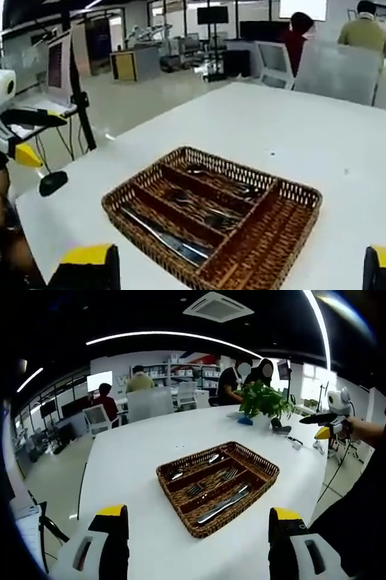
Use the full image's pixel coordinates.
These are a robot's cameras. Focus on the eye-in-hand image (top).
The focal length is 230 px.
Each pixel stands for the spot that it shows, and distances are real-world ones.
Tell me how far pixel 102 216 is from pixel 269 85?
7.054 ft

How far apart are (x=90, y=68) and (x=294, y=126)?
7.369 meters

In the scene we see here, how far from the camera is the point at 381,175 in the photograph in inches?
16.62

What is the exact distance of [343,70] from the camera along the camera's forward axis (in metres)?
0.926

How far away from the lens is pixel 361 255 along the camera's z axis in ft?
0.903

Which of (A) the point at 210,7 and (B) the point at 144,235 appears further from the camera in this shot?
(A) the point at 210,7

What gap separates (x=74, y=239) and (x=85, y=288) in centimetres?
41.4

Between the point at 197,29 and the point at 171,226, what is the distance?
6633mm

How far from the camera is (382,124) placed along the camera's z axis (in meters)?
0.644

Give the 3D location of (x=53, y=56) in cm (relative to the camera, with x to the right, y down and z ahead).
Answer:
(-56.0, -33.0, 73.6)

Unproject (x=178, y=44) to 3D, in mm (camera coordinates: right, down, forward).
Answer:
(-488, -2793, 6108)

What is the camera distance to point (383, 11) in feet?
9.575

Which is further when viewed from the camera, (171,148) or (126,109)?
(126,109)

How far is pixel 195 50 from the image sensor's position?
620.4 cm

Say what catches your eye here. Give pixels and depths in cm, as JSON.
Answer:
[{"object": "brown wicker cutlery basket", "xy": [261, 253], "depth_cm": 33.0}]

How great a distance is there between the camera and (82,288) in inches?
2.89

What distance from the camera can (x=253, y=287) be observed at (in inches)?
11.04

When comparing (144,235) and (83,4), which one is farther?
(83,4)
